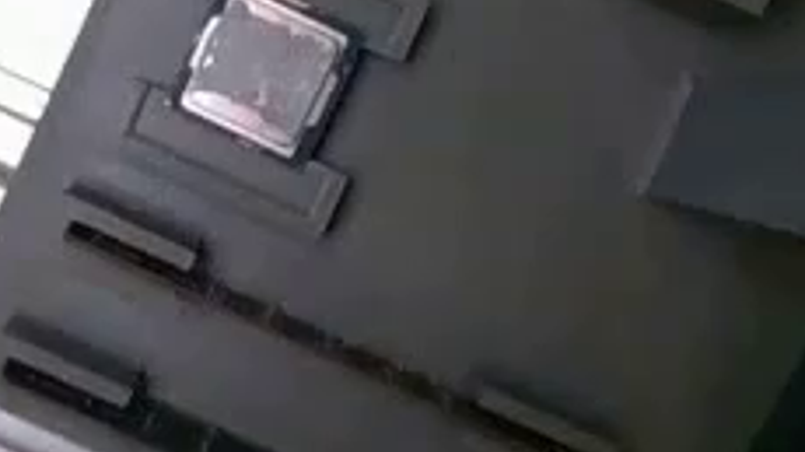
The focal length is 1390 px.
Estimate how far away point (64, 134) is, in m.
0.341
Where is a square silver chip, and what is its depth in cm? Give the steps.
Pixel: (267, 68)
Edge pixels: (233, 135), (299, 3)
Apparent span = sqrt((299 - 233)^2 + (135 - 3)^2) = 148 px
Physical span ≈ 3.5 cm
Depth = focal length * physical span / apparent span = 1390 * 3.5 / 148 = 32.9 cm
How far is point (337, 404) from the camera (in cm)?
34.5
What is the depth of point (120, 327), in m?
0.343
